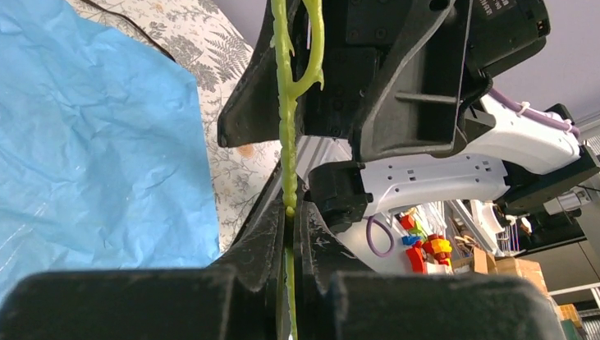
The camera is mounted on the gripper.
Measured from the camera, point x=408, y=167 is 0.471 m away.
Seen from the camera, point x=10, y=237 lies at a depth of 0.286 m.
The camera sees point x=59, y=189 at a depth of 0.328 m.
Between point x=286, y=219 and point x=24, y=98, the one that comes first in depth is point x=286, y=219.
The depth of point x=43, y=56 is 0.361 m.
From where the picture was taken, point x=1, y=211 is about 0.288 m away.
